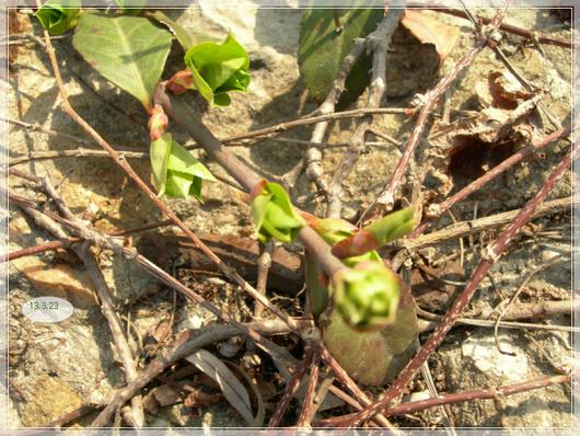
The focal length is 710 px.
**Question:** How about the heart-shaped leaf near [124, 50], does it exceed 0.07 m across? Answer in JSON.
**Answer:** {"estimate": false}

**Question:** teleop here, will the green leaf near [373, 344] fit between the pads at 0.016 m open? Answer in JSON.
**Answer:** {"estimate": false}

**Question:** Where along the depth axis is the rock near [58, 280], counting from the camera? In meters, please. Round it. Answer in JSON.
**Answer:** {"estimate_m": 0.32}

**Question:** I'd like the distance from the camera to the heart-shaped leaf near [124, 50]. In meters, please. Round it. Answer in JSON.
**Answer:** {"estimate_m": 0.32}

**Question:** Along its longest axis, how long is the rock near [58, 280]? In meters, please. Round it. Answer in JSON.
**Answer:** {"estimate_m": 0.04}

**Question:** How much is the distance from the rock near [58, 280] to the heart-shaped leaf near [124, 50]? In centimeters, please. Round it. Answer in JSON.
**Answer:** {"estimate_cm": 11}

